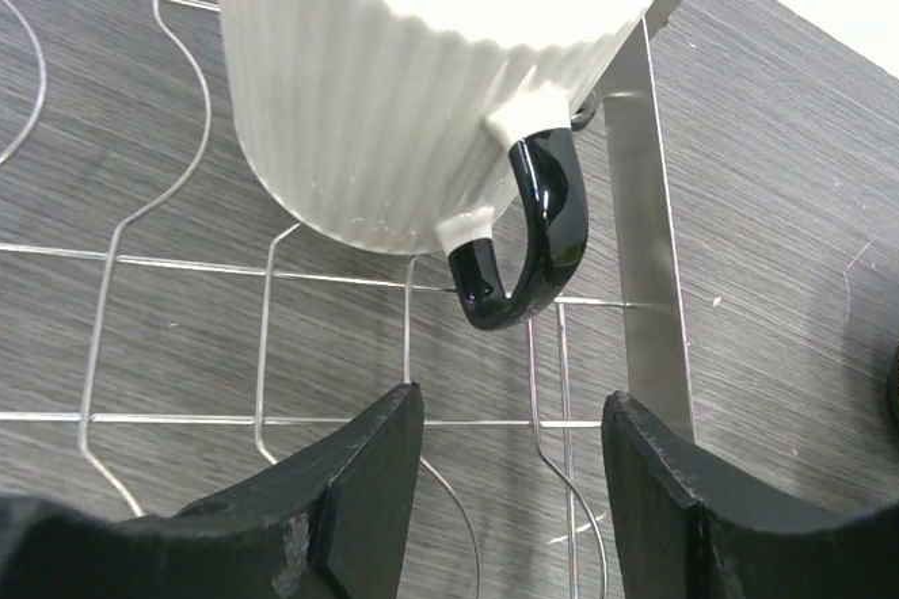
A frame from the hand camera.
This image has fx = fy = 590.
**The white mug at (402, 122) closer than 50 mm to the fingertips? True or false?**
False

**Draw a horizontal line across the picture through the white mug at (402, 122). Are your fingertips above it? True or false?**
False

